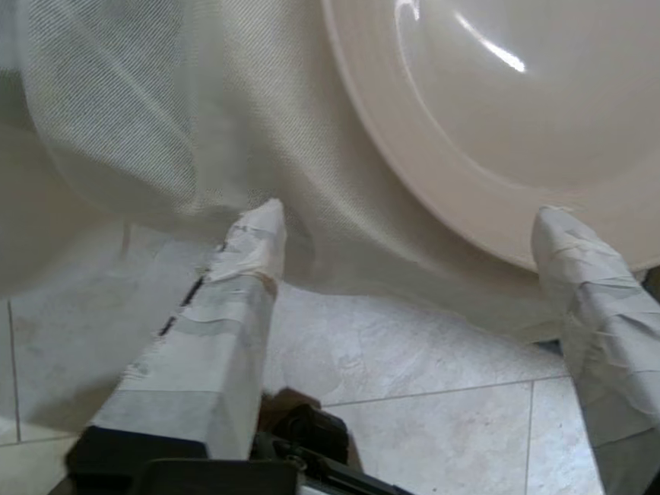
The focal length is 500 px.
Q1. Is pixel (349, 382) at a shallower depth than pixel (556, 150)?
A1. no

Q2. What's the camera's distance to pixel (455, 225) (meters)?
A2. 0.151

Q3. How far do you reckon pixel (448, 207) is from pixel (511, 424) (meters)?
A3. 0.715

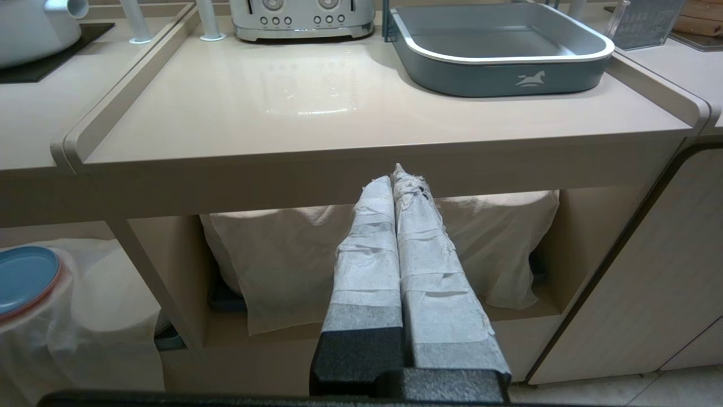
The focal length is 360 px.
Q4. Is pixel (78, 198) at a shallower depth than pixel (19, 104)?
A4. yes

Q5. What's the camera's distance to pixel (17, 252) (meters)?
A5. 0.835

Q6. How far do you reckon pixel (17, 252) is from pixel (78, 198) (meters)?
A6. 0.577

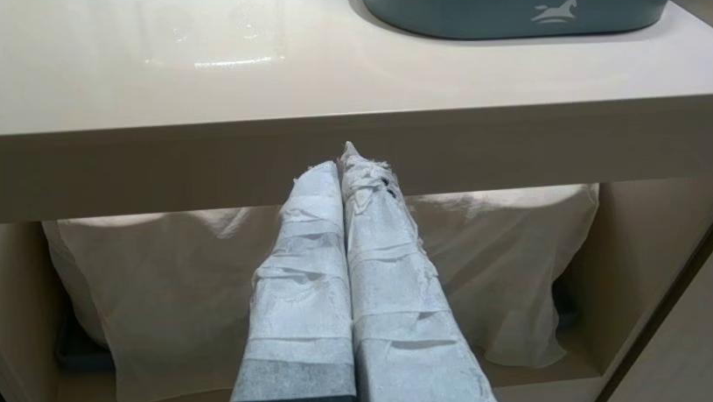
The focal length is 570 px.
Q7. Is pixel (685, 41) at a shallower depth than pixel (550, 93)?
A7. no

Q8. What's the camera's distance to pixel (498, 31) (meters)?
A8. 0.578

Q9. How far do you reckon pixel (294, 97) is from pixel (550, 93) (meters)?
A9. 0.221

